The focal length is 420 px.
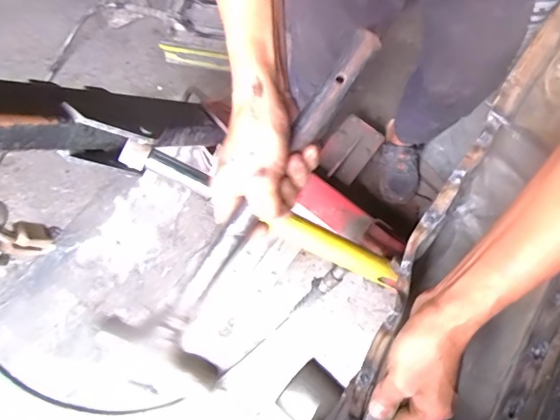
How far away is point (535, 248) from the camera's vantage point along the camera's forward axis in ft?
0.999

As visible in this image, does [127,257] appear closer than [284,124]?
No

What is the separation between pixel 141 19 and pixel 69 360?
997 millimetres

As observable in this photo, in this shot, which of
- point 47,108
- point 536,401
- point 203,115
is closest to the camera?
point 536,401

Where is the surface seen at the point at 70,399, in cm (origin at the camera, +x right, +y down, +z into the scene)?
(-54.6, 49.2, 109.3)

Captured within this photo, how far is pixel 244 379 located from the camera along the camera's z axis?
109.8cm

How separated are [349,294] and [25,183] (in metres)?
0.952

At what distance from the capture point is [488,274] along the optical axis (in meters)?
0.324

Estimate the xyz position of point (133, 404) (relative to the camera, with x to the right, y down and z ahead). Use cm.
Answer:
(-37.7, 50.1, 108.2)

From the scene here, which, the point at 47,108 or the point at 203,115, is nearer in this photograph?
the point at 47,108

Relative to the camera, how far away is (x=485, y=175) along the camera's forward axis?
0.525 meters

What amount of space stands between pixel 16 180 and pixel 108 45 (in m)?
0.479

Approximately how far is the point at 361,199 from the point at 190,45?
636 mm

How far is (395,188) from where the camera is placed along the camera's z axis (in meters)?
1.160

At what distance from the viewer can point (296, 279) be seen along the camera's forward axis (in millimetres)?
1151

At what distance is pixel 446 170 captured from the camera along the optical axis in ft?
3.935

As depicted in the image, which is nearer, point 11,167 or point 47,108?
point 47,108

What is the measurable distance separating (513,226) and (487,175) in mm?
226

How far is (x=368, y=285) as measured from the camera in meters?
1.153

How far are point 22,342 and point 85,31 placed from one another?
900mm

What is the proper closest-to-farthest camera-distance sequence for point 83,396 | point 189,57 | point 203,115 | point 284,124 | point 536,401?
point 284,124
point 536,401
point 203,115
point 83,396
point 189,57

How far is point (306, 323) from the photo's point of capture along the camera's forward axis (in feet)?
3.782

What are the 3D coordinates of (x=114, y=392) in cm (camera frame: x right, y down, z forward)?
(-43.0, 47.5, 109.3)
